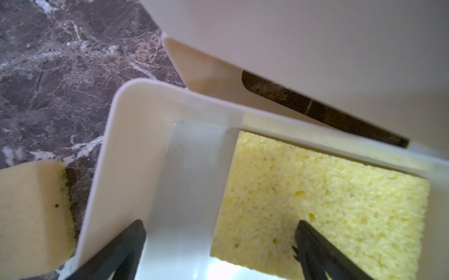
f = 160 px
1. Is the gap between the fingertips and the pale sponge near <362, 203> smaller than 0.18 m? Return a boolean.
True
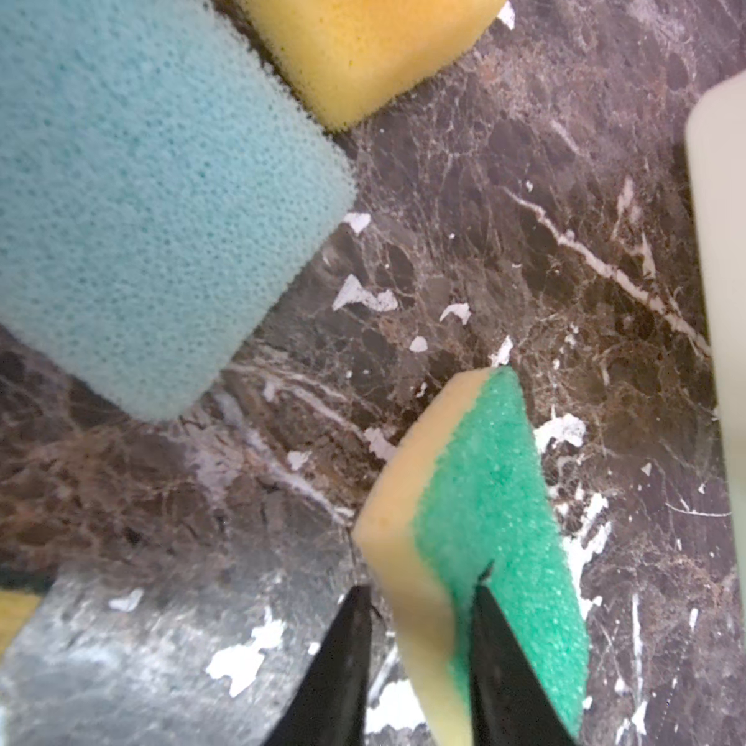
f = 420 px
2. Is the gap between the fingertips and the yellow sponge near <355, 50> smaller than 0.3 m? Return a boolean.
True
